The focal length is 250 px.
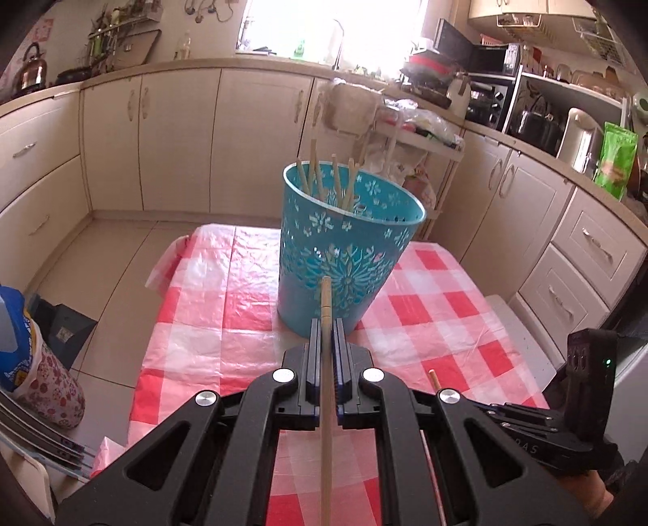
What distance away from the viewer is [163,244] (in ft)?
3.13

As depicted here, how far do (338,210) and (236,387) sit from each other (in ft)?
0.58

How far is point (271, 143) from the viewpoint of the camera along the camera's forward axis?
0.93 m

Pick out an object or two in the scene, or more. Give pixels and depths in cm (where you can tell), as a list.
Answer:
- red-checked table (438, 323): 32.1 cm
- floral bag (36, 364)
- teal cut-out basket (344, 259): 18.6 cm
- chopstick (326, 404): 10.9 cm

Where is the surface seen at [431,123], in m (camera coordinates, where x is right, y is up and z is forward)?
(0.377, 0.485, 0.705)

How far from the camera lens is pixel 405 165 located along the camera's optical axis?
818 mm

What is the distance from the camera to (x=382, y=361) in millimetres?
258

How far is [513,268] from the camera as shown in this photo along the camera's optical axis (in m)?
0.73

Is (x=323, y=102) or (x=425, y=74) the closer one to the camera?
(x=323, y=102)

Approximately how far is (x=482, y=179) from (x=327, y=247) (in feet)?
3.42

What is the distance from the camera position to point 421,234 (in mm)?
1109

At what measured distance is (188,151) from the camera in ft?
2.90

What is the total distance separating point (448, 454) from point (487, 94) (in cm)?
156.0

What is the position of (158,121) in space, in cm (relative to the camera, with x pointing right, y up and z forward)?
(-69.0, 59.8, 75.7)

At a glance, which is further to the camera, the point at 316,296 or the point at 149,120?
the point at 149,120

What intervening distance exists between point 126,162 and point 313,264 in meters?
1.19

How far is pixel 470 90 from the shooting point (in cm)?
91.1

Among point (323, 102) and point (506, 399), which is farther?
point (323, 102)
